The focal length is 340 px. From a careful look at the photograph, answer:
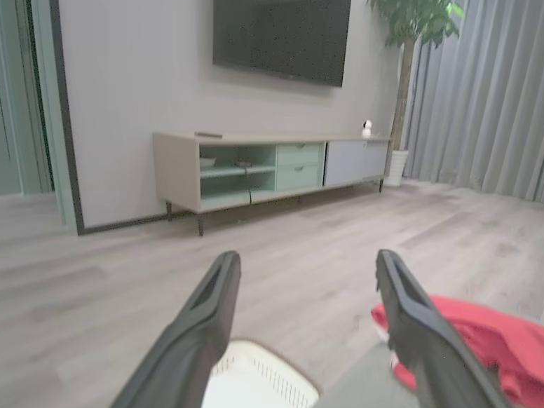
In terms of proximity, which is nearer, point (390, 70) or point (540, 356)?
point (540, 356)

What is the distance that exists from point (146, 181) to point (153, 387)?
2.037m

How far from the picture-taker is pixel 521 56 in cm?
311.8

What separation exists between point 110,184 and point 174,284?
0.805m

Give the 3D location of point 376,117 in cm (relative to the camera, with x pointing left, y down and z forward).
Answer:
(-101.2, -84.0, 331.0)

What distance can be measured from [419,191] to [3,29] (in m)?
3.430

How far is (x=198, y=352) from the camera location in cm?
7.2

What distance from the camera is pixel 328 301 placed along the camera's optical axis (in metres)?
1.242

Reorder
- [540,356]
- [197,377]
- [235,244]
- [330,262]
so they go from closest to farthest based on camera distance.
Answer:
[197,377] → [540,356] → [330,262] → [235,244]

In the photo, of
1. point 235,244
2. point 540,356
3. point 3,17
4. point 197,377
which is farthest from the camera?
point 3,17

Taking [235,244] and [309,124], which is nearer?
[235,244]

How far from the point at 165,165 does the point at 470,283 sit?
1.609 metres

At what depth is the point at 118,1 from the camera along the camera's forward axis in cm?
169.8

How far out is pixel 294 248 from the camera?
175.0cm

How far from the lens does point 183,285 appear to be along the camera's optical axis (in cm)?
134.5

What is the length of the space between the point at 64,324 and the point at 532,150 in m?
3.899

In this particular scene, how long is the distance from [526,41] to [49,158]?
423.6 centimetres

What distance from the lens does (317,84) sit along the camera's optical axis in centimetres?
254.8

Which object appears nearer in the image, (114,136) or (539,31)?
(114,136)

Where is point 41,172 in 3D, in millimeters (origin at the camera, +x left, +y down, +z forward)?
(1677, -228, 2655)

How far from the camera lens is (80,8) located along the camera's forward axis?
1614 mm

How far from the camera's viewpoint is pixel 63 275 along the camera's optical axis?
55.68 inches

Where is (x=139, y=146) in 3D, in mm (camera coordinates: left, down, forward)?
(696, -303, 1915)
